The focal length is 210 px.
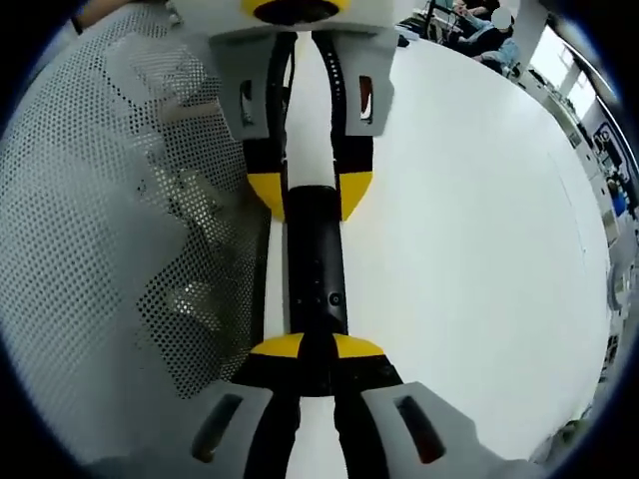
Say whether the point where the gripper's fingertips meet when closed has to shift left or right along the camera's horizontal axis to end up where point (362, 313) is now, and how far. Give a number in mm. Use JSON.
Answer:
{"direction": "right", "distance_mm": 21}

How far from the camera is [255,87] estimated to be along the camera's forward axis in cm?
8.0

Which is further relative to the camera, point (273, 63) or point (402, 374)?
point (402, 374)

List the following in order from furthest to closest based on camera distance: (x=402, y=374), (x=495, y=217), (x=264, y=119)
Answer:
(x=495, y=217), (x=402, y=374), (x=264, y=119)

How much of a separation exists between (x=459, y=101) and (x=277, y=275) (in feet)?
1.255

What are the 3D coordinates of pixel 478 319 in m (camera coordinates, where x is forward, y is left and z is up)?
(0.137, -0.142, -0.071)

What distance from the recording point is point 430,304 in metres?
0.144

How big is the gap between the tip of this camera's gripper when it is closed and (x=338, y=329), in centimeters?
0.4

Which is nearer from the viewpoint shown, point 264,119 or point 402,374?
point 264,119

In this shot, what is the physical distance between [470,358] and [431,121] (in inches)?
10.63

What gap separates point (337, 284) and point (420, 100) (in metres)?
0.279

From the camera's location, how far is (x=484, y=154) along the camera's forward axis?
195 mm

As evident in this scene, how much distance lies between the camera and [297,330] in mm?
128

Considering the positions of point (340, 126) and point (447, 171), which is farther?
point (447, 171)

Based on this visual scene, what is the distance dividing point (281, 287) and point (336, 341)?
2.60 inches

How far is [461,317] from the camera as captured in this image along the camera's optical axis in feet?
0.455

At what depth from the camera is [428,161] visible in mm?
187

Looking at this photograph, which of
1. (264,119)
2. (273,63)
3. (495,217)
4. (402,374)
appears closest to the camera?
(273,63)

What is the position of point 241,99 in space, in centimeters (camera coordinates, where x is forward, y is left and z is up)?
(8.5, 4.0, 7.2)

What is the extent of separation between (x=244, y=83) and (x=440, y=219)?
0.181 m

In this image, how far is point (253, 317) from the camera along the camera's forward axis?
14.7cm

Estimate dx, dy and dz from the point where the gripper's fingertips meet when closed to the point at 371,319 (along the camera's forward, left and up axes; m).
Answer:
(0.014, -0.027, -0.003)

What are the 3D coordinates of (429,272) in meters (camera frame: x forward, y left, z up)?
(0.152, -0.090, -0.027)

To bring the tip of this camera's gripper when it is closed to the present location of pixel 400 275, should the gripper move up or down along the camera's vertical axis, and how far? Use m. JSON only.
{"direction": "up", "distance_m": 0.028}

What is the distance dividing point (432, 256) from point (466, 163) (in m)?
0.134

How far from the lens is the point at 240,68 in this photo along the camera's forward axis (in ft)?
0.231

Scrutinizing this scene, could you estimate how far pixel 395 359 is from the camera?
0.132 meters
